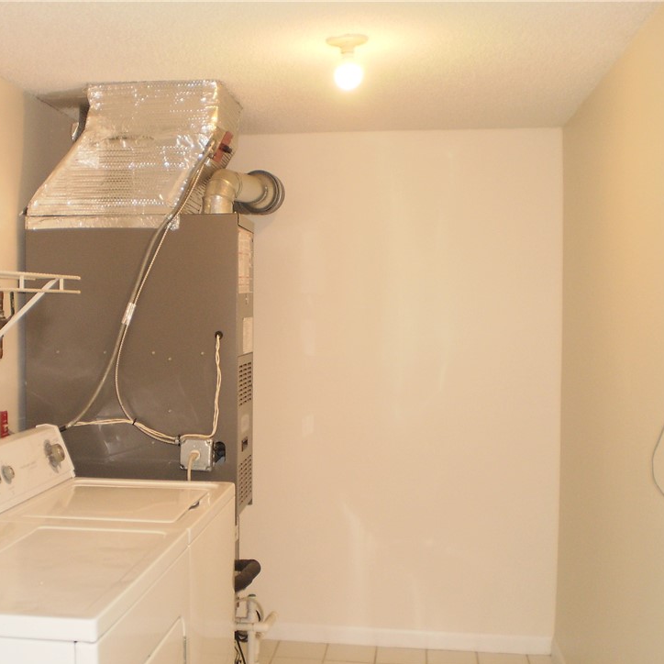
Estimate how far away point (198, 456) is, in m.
3.175
